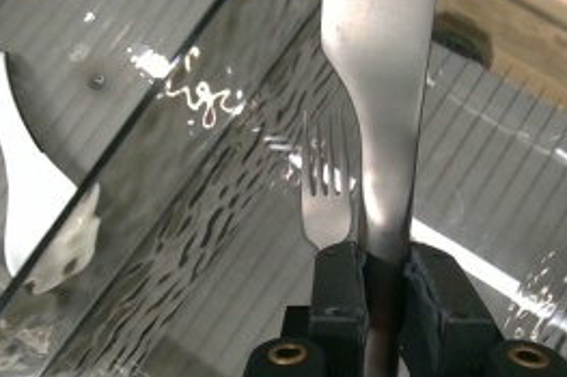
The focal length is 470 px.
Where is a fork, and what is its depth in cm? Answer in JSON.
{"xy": [326, 203], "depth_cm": 22.3}
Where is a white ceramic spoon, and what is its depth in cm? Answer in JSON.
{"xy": [39, 186], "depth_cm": 21.9}
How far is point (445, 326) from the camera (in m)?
0.074
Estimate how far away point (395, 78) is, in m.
0.090
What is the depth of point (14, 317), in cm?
15.5
